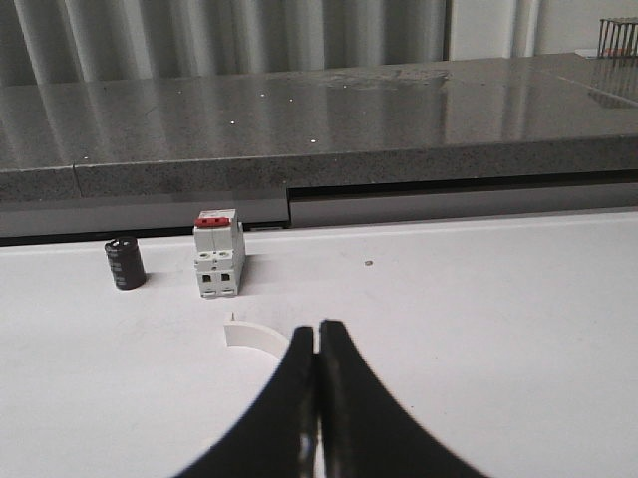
(1) What's the extra depth of the point at column 353, row 164 beyond the point at column 341, row 363? Measure in m. Answer in JSON.
Solution: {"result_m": 0.448}
(2) Let me know the depth of the point at column 329, row 370. Measure in m. Answer in JSON.
Solution: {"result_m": 0.091}
(3) In this picture, how far from the camera is the point at column 286, row 177? Measure in m. Answer in JSON.
Solution: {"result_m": 0.547}
